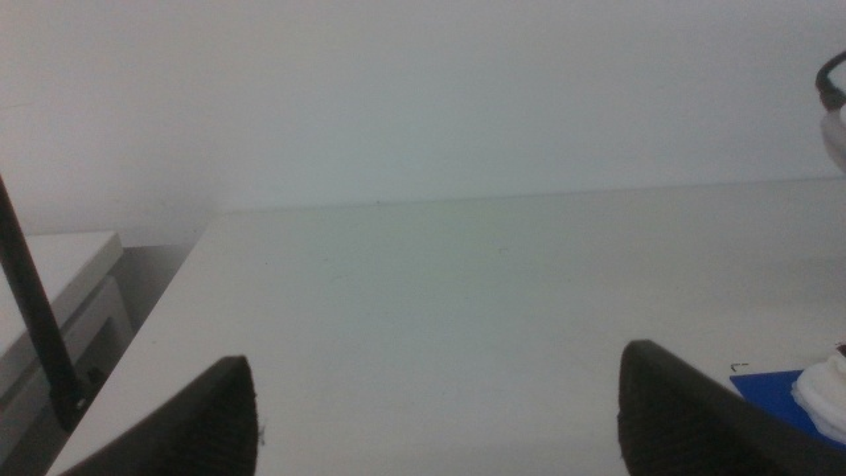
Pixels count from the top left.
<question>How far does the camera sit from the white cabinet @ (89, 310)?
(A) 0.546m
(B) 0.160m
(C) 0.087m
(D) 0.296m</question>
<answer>A</answer>
